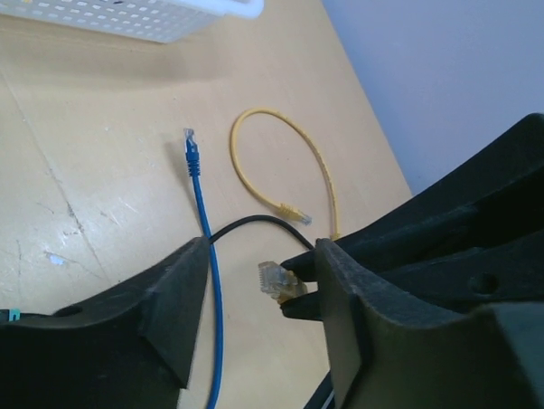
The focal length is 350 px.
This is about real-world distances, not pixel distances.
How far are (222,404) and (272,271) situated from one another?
19.7 cm

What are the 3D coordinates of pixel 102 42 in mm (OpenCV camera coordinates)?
(-149, -142, 311)

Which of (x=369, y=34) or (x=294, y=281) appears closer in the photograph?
(x=294, y=281)

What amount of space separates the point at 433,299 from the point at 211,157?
0.273 meters

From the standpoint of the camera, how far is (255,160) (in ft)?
1.330

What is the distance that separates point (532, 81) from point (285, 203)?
47.4cm

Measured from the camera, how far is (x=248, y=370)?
31.6 cm

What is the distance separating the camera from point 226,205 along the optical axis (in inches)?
13.99

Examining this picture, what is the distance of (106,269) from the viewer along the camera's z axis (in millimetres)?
257

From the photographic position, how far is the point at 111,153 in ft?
0.940

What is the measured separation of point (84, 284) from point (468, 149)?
2.163ft

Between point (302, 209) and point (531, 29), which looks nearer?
point (302, 209)

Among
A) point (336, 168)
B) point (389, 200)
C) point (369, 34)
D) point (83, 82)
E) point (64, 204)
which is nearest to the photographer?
point (64, 204)

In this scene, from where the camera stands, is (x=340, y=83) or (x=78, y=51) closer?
(x=78, y=51)

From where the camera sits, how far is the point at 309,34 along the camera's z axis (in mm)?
605

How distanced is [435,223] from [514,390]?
116 millimetres

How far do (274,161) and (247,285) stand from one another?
158 mm

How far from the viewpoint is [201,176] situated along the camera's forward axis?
0.344 meters

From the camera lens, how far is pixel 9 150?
0.776 feet

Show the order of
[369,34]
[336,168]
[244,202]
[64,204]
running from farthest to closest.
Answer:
[369,34]
[336,168]
[244,202]
[64,204]

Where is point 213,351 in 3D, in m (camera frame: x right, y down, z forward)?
(-0.049, 0.124, 0.298)

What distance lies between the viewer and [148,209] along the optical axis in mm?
295

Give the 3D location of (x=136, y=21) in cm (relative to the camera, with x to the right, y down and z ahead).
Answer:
(-11.3, -15.2, 29.4)
